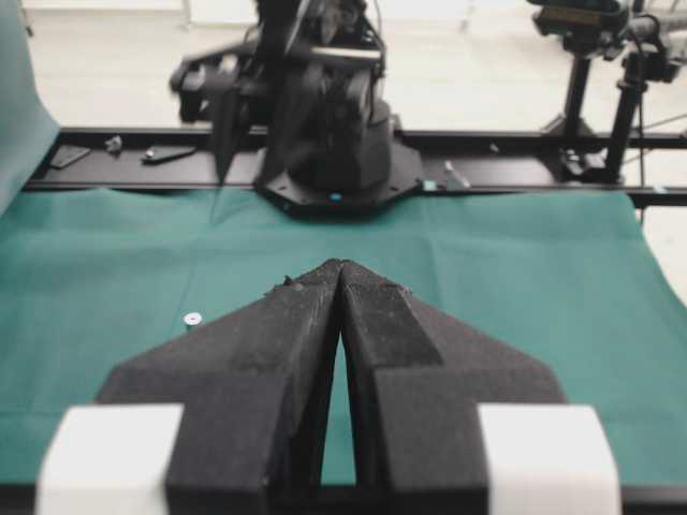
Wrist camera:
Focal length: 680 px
### The spot at pixel (41, 372) — depth (m)?
0.470 m

### Which is farther out, the spot at pixel (532, 162) or the spot at pixel (48, 325)?
the spot at pixel (532, 162)

### What distance is the spot at pixel (530, 174) from the camera at (m)?
0.758 m

### Compute the norm of the vector from the spot at pixel (532, 162) to the spot at pixel (530, 174). (Unit: m)
0.033 m

### Which is farther from the spot the photo was taken from, the spot at pixel (457, 140) or the spot at pixel (492, 17)?
the spot at pixel (492, 17)

